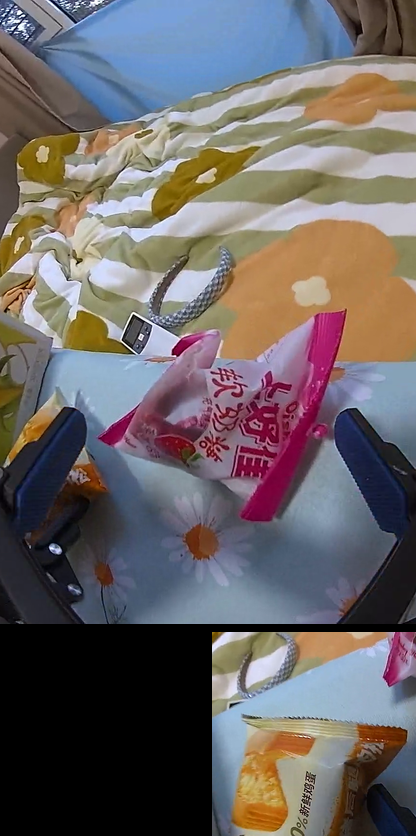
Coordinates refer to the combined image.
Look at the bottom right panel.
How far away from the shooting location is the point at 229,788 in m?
0.16

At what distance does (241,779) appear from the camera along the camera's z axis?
10.6cm

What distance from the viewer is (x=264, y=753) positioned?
106 millimetres

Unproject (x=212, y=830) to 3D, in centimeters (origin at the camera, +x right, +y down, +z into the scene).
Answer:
(-8.0, 8.1, 14.5)

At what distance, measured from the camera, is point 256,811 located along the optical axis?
96 mm

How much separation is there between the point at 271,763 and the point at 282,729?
0.02 metres

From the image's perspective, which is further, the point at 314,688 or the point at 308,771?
the point at 314,688

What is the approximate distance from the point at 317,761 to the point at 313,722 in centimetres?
2.1

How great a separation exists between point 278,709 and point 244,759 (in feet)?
0.21

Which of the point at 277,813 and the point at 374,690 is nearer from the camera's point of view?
the point at 277,813

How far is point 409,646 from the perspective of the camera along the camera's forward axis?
9.9 centimetres

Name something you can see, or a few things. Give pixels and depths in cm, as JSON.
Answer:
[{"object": "orange cake packet", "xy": [305, 808], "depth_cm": 8.8}]

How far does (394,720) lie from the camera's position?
0.13 metres

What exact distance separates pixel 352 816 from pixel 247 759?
0.06 metres

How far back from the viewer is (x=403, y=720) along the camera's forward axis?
0.430 feet

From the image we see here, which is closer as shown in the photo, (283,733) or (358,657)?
(283,733)

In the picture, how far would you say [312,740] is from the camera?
0.10 metres

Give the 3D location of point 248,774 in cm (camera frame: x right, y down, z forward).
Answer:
(-3.4, 2.1, 10.5)
